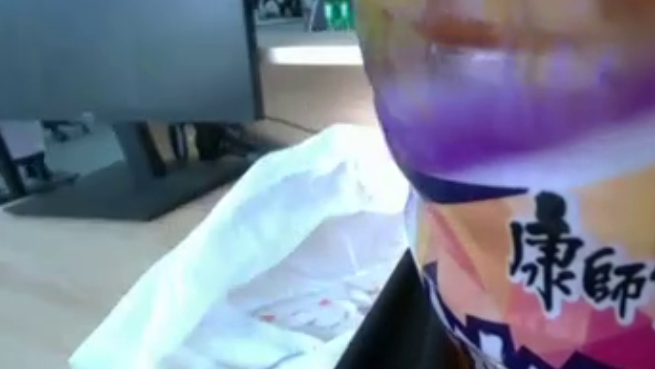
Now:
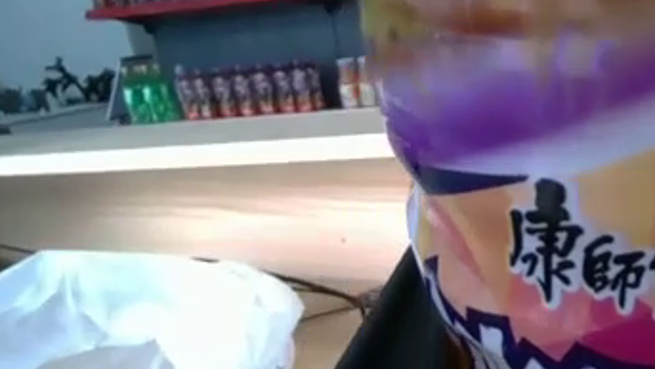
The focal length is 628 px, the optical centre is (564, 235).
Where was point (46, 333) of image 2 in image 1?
[330, 193]
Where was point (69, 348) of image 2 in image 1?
[343, 210]
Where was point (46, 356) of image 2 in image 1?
[327, 213]
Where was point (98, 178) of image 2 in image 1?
[347, 74]
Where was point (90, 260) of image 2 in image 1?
[367, 137]
